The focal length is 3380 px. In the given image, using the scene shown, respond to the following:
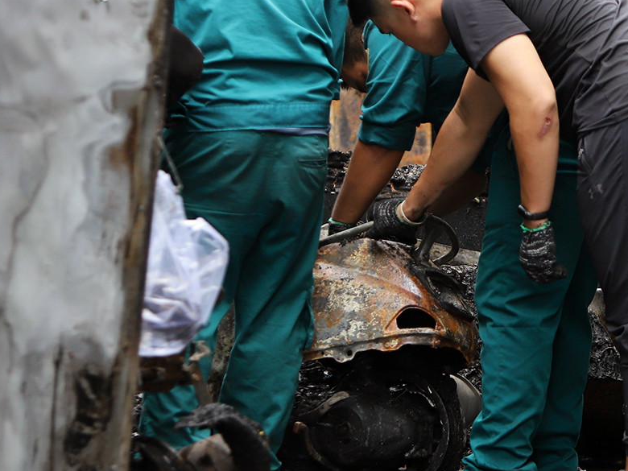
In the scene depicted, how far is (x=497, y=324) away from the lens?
9281 mm

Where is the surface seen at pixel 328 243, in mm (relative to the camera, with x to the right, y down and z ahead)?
(41, 23, 9825)

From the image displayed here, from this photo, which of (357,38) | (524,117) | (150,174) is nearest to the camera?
(150,174)

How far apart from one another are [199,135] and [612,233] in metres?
1.09

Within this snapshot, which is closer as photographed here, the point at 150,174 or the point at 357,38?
the point at 150,174

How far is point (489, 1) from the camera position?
8695 millimetres

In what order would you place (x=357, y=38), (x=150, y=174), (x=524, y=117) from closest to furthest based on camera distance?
(x=150, y=174), (x=524, y=117), (x=357, y=38)

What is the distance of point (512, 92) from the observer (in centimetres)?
854

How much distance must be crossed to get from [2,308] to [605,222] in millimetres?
2145

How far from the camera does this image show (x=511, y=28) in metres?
8.64

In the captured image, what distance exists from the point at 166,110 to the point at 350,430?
6.94 feet

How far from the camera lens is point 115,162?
6.87m

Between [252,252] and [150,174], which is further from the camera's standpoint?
[252,252]

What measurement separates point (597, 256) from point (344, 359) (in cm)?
94

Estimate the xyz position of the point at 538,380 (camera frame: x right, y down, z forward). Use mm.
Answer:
(616, 398, 9279)

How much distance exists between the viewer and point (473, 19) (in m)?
8.63

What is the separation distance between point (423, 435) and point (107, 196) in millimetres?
2897

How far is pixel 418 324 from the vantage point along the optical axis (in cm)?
962

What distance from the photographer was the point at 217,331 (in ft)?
30.9

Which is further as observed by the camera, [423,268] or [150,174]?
[423,268]

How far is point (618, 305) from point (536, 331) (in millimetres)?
516

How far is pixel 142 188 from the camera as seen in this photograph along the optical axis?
6.87 metres

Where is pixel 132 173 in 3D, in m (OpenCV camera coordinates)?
(-0.37, -0.13, 6.86)
